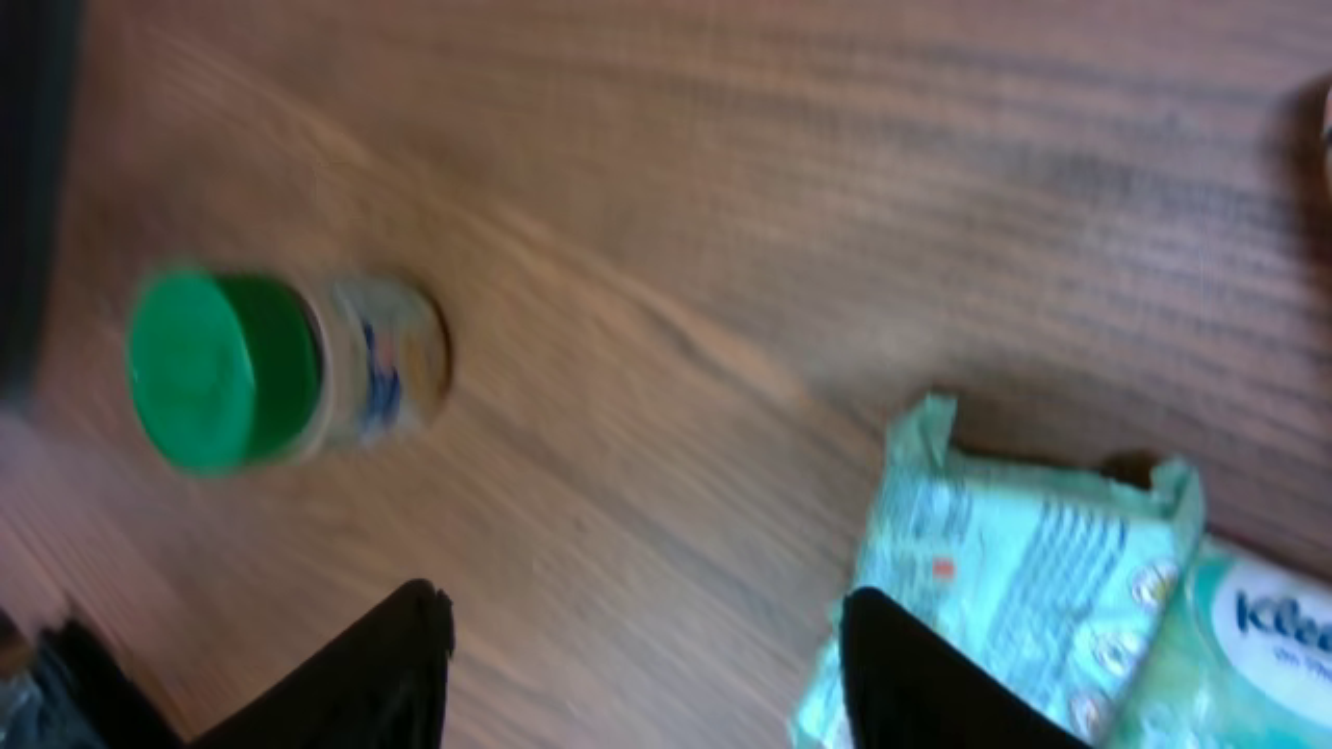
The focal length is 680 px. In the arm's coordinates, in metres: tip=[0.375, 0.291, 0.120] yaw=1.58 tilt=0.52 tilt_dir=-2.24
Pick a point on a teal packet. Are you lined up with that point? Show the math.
Teal packet: pixel (1029, 554)
Where the gripper would land: (828, 445)
Offset right in the picture ~ 0.054 m
Offset up in the picture ~ -0.013 m
Picture right, in the arm's axes = (cos(yaw), sin(yaw)) = (cos(1.58), sin(1.58)) = (-0.009, 1.000)
Picture up, in the arm's axes = (-sin(yaw), cos(yaw)) = (-1.000, -0.009)
Move = offset right * picture right + offset up * picture up = 0.054 * (-0.009, 1.000) + (-0.013) * (-1.000, -0.009) = (0.013, 0.054) m
Goal = tip + move = (0.375, 0.291) + (0.013, 0.054) = (0.388, 0.345) m
Length of the move = sqrt(0.013**2 + 0.054**2) = 0.056 m
Lined up (within 0.02 m)? 0.056 >= 0.02, so no
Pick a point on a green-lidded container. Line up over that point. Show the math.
Green-lidded container: pixel (223, 340)
Where the gripper would land: (828, 445)
Offset right in the picture ~ -0.166 m
Offset up in the picture ~ 0.032 m
Picture right, in the arm's axes = (cos(yaw), sin(yaw)) = (cos(1.58), sin(1.58)) = (-0.009, 1.000)
Picture up, in the arm's axes = (-sin(yaw), cos(yaw)) = (-1.000, -0.009)
Move = offset right * picture right + offset up * picture up = -0.166 * (-0.009, 1.000) + 0.032 * (-1.000, -0.009) = (-0.031, -0.166) m
Goal = tip + move = (0.375, 0.291) + (-0.031, -0.166) = (0.344, 0.125) m
Length of the move = sqrt((-0.031)**2 + (-0.166)**2) = 0.169 m
Lined up already (within 0.02 m)? 0.169 >= 0.02, so no
